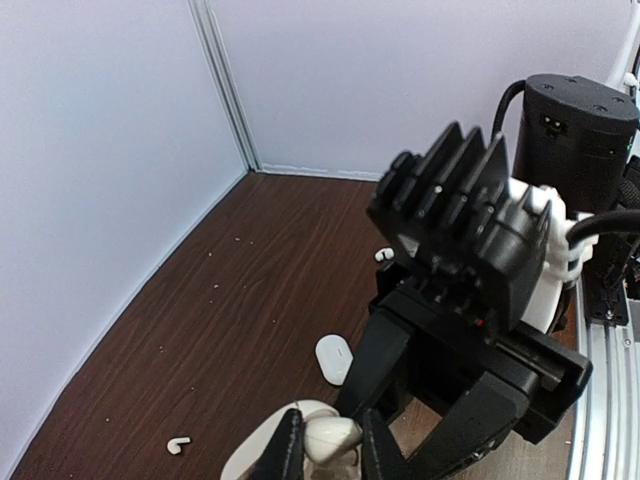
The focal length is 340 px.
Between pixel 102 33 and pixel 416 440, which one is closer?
pixel 416 440

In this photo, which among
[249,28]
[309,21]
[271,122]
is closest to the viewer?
[309,21]

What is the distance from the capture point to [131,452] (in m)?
0.338

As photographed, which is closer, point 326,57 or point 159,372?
point 159,372

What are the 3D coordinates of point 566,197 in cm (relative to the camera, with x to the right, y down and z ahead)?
(10.3, -2.3, 12.0)

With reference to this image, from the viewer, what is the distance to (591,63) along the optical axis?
1.188ft

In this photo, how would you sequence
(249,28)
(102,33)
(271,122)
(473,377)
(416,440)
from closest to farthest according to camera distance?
1. (473,377)
2. (416,440)
3. (102,33)
4. (249,28)
5. (271,122)

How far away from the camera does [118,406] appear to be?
1.284 feet

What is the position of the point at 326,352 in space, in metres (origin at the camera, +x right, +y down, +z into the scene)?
(-0.002, 0.122, 0.388)

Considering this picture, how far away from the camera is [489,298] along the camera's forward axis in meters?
0.078

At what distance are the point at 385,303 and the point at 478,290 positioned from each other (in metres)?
0.058

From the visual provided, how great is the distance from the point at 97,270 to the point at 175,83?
399 mm

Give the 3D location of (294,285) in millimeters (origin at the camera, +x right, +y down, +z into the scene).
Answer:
(-51, 53, 504)

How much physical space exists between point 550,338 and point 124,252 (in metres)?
0.642

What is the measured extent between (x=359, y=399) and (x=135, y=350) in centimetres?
48.4

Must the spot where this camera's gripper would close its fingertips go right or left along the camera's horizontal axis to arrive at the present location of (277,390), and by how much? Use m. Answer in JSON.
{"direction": "left", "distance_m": 0.063}

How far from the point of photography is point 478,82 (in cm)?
48.3

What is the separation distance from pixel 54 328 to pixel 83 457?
0.218 meters

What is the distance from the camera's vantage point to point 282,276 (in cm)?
52.2

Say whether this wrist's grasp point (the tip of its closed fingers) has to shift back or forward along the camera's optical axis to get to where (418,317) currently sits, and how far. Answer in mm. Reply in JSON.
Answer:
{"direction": "forward", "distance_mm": 32}

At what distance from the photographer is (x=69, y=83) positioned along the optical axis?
389mm

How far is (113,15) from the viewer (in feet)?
1.366

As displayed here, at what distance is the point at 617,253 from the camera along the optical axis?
335 millimetres

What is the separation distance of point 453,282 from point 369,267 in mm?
416

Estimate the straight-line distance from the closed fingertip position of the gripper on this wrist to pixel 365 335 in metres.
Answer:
0.044

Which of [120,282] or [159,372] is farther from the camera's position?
[120,282]

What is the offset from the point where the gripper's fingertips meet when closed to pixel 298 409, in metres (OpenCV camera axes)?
(-0.010, -0.004, 0.002)
